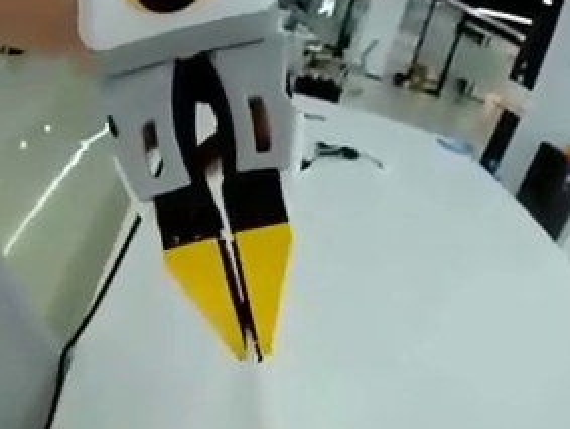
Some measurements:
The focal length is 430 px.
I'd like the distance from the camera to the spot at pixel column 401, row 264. About 76.2 cm.
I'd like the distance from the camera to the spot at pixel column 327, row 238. About 76.7 cm.
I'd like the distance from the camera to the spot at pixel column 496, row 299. About 75.5 cm.
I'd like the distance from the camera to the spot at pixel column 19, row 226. About 205.8 cm.
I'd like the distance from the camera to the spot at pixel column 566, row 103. About 251.0 cm.
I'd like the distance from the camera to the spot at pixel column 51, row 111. About 353.4 cm.
